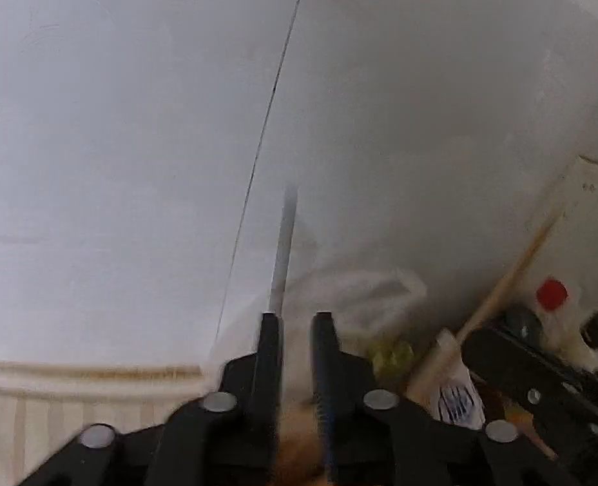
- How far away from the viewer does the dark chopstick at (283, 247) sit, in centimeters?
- 25.1 centimeters
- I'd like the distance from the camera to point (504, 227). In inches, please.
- 11.7 inches
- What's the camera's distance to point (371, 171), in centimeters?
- 22.1 centimeters
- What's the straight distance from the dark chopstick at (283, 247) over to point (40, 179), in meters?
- 0.151 meters
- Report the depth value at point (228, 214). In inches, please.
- 8.6 inches
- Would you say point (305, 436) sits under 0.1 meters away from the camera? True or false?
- False
